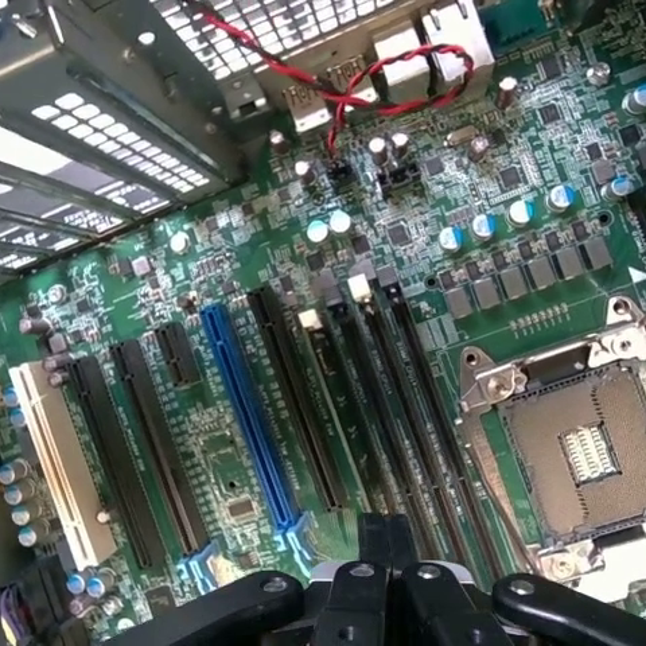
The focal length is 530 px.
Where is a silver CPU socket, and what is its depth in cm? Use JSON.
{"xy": [598, 451], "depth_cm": 19.6}
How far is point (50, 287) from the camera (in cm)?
22.5
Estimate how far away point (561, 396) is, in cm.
19.6
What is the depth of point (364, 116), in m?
0.200
